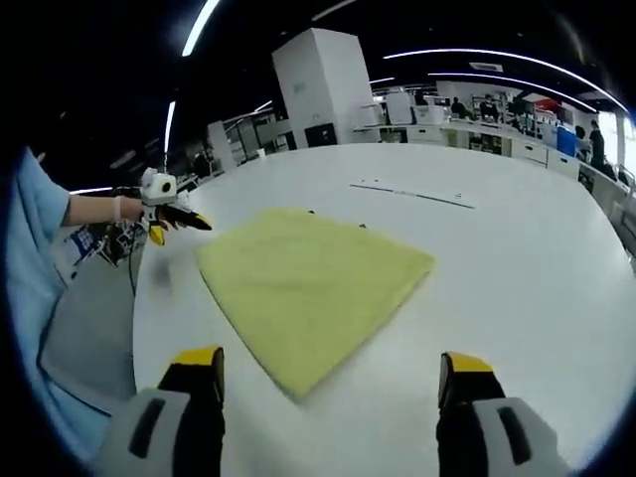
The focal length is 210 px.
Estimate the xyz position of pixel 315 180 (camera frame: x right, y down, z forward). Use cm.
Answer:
(-3.8, -21.6, 59.3)

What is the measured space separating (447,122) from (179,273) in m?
2.73

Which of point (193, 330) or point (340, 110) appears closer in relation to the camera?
point (193, 330)

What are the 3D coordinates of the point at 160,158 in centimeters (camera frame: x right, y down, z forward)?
(-449.2, -255.0, 383.8)

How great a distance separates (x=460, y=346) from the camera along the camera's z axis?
5.44 inches

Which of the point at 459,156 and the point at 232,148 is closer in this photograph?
the point at 459,156

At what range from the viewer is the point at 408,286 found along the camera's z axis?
198 mm

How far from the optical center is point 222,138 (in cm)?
467.7

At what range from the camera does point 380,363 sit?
0.15 metres

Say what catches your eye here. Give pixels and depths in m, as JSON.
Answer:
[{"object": "white pillar", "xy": [318, 84], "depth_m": 2.058}, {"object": "strip", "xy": [407, 193], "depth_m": 0.394}, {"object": "garment", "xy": [313, 283], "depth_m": 0.237}]

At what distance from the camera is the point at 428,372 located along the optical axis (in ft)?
0.43

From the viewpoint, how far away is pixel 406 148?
0.78 metres

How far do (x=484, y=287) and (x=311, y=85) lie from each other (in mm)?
3018

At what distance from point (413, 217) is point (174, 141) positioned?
6.29 metres

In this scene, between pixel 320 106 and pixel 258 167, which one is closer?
pixel 258 167

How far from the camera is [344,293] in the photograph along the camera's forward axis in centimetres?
21.3

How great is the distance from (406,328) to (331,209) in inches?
11.21

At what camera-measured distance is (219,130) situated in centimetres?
454.2
